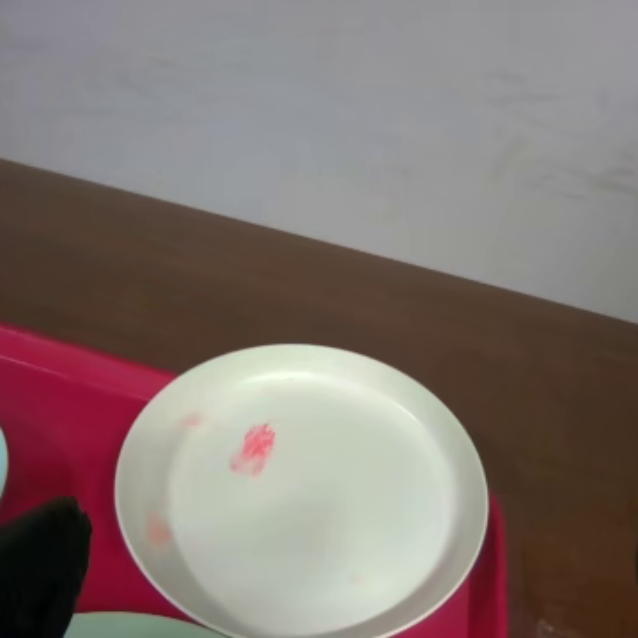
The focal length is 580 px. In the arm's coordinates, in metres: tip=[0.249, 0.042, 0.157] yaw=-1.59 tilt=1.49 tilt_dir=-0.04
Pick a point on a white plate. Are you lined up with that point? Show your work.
White plate: at (303, 488)
Spot straight below the gripper: below the picture
Offset right in the picture ≈ -0.002 m
Offset up in the picture ≈ 0.158 m
Picture right, in the arm's axes = (cos(yaw), sin(yaw)) = (cos(-1.59), sin(-1.59)) = (-0.019, -1.000)
Picture up, in the arm's axes = (-sin(yaw), cos(yaw)) = (1.000, -0.019)
Move = offset right × picture right + offset up × picture up = -0.002 × (-0.019, -1.000) + 0.158 × (1.000, -0.019) = (0.158, -0.001) m
Goal = tip + move = (0.249, 0.042) + (0.158, -0.001) = (0.407, 0.041) m
Distance to move = √(0.158² + (-0.001)²) = 0.158 m
Lined up (within 0.02 m)? 0.158 ≥ 0.02, so no
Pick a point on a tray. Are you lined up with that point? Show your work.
Tray: at (46, 362)
Spot straight below the gripper: below the picture
Offset right in the picture ≈ -0.175 m
Offset up in the picture ≈ 0.237 m
Picture right, in the arm's axes = (cos(yaw), sin(yaw)) = (cos(-1.59), sin(-1.59)) = (-0.019, -1.000)
Picture up, in the arm's axes = (-sin(yaw), cos(yaw)) = (1.000, -0.019)
Move = offset right × picture right + offset up × picture up = -0.175 × (-0.019, -1.000) + 0.237 × (1.000, -0.019) = (0.240, 0.170) m
Goal = tip + move = (0.249, 0.042) + (0.240, 0.170) = (0.489, 0.212) m
Distance to move = √(0.240² + 0.170²) = 0.294 m
Lined up (within 0.02 m)? 0.294 ≥ 0.02, so no
